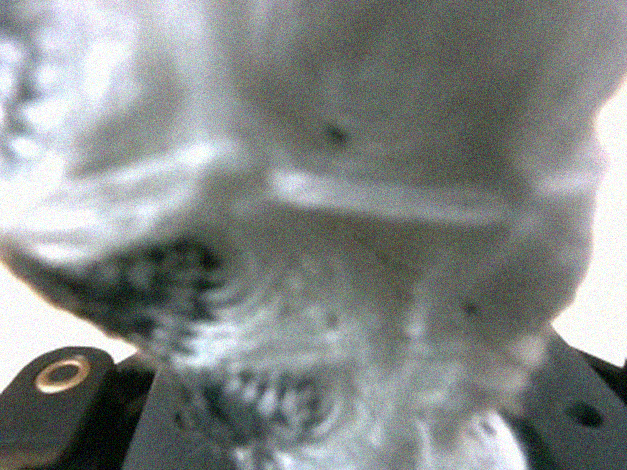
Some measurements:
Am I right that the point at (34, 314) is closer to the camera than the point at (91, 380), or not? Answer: Nope
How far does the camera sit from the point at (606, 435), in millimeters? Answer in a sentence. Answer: That's 56 mm.
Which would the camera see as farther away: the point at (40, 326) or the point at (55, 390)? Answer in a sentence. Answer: The point at (40, 326), it's more distant.
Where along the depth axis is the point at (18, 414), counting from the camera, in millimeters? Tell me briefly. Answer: Somewhere near 58 mm.
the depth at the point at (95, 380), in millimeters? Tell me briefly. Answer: Around 65 mm.
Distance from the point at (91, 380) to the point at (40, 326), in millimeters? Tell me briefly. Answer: Estimated: 159 mm.
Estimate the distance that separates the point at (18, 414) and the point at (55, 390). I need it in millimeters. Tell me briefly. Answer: Best guess: 5 mm.
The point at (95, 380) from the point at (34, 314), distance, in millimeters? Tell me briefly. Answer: Looks like 165 mm.
